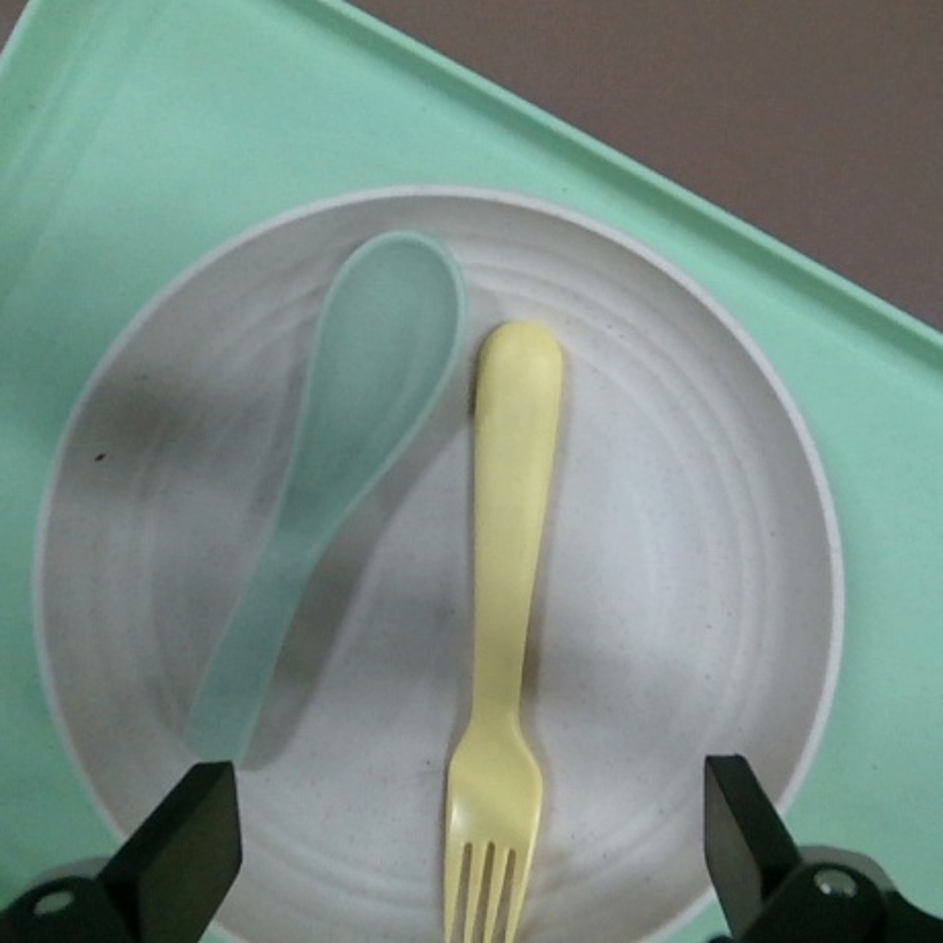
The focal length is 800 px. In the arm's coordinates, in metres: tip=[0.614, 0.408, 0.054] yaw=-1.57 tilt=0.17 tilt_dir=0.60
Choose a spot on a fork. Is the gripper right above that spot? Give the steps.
Fork: pixel (496, 785)
Spot straight below the gripper: (500, 727)
Error right in the image ≈ -0.001 m
Error up in the image ≈ -0.016 m
Image right, in the arm's axes = (cos(yaw), sin(yaw)) = (cos(-1.57), sin(-1.57)) = (0.001, -1.000)
Image up, in the arm's axes = (-sin(yaw), cos(yaw)) = (1.000, 0.001)
Move = error right × image right + error up × image up = -0.001 × (0.001, -1.000) + (-0.016) × (1.000, 0.001) = (-0.016, 0.001) m
Goal = tip + move = (0.614, 0.408) + (-0.016, 0.001) = (0.598, 0.409) m
Length of the move = √((-0.016)² + 0.001²) = 0.016 m
Lined up (within 0.02 m)? 0.016 < 0.02, so yes
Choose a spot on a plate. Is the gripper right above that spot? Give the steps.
Plate: pixel (689, 594)
Spot straight below the gripper: (500, 727)
Error right in the image ≈ 0.050 m
Error up in the image ≈ 0.034 m
Image right, in the arm's axes = (cos(yaw), sin(yaw)) = (cos(-1.57), sin(-1.57)) = (0.001, -1.000)
Image up, in the arm's axes = (-sin(yaw), cos(yaw)) = (1.000, 0.001)
Move = error right × image right + error up × image up = 0.050 × (0.001, -1.000) + 0.034 × (1.000, 0.001) = (0.034, -0.050) m
Goal = tip + move = (0.614, 0.408) + (0.034, -0.050) = (0.648, 0.358) m
Length of the move = √(0.034² + (-0.050)²) = 0.060 m
Lined up (within 0.02 m)? 0.060 ≥ 0.02, so no
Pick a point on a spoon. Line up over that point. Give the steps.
Spoon: pixel (391, 313)
Spot straight below the gripper: (500, 727)
Error right in the image ≈ -0.025 m
Error up in the image ≈ 0.106 m
Image right, in the arm's axes = (cos(yaw), sin(yaw)) = (cos(-1.57), sin(-1.57)) = (0.001, -1.000)
Image up, in the arm's axes = (-sin(yaw), cos(yaw)) = (1.000, 0.001)
Move = error right × image right + error up × image up = -0.025 × (0.001, -1.000) + 0.106 × (1.000, 0.001) = (0.106, 0.025) m
Goal = tip + move = (0.614, 0.408) + (0.106, 0.025) = (0.720, 0.433) m
Length of the move = √(0.106² + 0.025²) = 0.109 m
Lined up already (within 0.02 m)? 0.109 ≥ 0.02, so no
